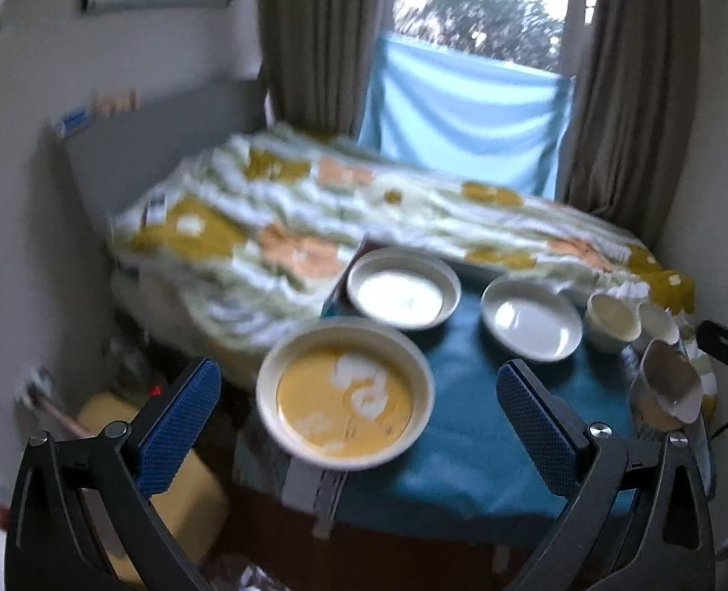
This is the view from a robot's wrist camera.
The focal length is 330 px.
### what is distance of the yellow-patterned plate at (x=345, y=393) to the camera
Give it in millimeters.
389

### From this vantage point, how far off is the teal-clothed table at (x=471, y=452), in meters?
0.337

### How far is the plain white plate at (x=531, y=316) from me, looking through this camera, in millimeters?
504

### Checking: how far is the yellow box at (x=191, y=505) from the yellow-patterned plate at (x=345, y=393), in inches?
19.5

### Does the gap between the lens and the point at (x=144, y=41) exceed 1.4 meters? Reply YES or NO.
NO.

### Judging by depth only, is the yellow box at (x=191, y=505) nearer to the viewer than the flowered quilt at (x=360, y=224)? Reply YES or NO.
YES.

